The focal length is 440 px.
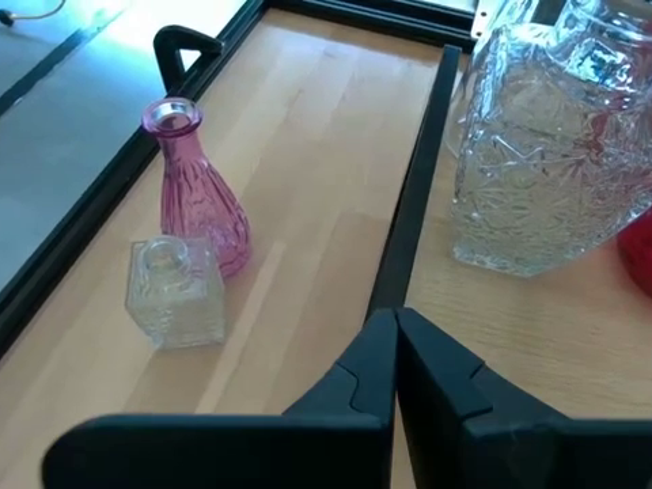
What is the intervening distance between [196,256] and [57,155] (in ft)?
5.080

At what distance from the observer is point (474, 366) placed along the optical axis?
0.072 meters

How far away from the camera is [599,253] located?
0.726 ft

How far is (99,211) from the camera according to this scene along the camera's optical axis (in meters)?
0.391

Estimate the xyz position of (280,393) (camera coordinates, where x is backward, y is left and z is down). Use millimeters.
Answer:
(-317, 32, 107)

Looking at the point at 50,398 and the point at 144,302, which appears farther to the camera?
the point at 50,398

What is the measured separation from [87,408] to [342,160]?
1.005ft

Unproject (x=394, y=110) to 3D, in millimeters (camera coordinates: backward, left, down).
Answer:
(-505, -79, -154)

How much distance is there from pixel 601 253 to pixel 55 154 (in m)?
1.745

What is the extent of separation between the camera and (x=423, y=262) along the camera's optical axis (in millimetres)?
212

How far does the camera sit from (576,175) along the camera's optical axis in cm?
14.5

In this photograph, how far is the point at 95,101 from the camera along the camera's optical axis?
1725mm

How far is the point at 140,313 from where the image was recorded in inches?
11.10

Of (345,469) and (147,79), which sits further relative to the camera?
(147,79)

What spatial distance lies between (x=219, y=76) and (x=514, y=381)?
1.548 feet

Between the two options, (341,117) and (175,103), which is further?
(341,117)

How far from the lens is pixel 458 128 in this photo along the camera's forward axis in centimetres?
26.2

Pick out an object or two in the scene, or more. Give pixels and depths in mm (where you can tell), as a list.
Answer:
- small clear vase (173, 288)
- pink bottle vase (194, 190): 307 mm
